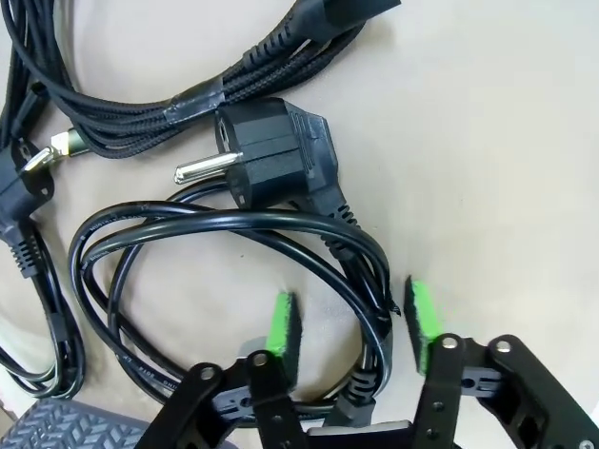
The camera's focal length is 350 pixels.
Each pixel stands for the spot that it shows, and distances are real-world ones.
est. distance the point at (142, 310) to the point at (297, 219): 5 in.
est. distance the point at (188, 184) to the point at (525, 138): 6 in.
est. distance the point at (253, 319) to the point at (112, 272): 3 in.
